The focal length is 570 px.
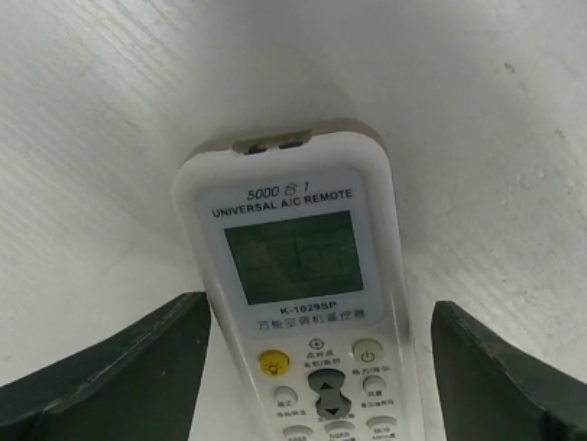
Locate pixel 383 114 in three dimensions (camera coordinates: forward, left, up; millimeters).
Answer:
(136, -22, 25)

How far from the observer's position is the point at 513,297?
162mm

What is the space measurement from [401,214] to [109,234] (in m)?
0.080

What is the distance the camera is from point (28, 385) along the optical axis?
0.293ft

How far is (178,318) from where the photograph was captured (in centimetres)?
12.8

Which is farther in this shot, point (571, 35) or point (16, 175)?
point (16, 175)

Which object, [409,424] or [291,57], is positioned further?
[409,424]

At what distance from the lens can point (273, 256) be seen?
0.134 metres

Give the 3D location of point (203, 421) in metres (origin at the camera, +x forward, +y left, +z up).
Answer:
(0.198, 0.031, -0.070)

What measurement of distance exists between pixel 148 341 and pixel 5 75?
0.244 feet

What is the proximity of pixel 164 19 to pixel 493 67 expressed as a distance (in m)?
0.075

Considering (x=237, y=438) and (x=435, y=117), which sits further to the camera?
(x=237, y=438)

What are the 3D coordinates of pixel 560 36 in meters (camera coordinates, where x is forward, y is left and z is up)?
(0.124, -0.060, 0.041)

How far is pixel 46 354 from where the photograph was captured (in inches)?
7.27

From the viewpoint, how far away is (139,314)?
17.4 centimetres

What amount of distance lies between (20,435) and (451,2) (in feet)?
0.368

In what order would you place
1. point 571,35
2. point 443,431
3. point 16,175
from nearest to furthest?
point 571,35
point 16,175
point 443,431

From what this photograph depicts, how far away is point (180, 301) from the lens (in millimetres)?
140

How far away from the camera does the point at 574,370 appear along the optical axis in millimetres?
175

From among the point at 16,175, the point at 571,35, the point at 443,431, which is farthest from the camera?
the point at 443,431

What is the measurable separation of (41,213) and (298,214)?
74mm

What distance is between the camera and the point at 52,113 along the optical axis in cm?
14.2

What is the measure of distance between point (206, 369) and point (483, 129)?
0.113 m
